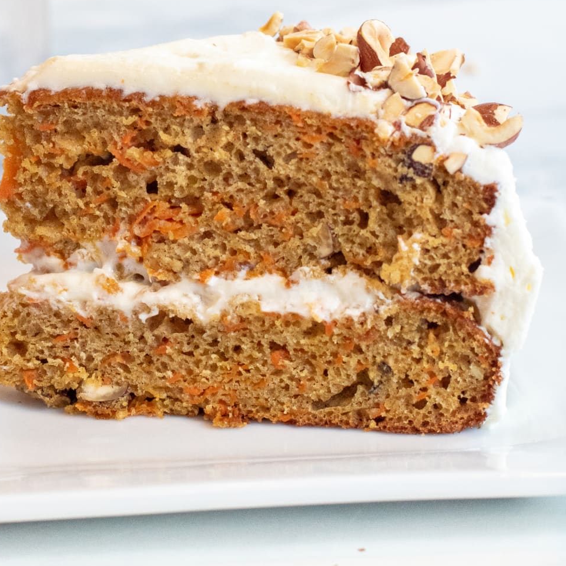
Distance of pixel (225, 341) from the lens? -> 17.2 in
How far into the scene is the bottom cake layer at (248, 362), counting from the camera? -> 17.1 in
How far back from the lens is the top cake layer at (320, 90)? -> 16.4 in
What's the camera depth reading for pixel (556, 390)? -> 16.7 in
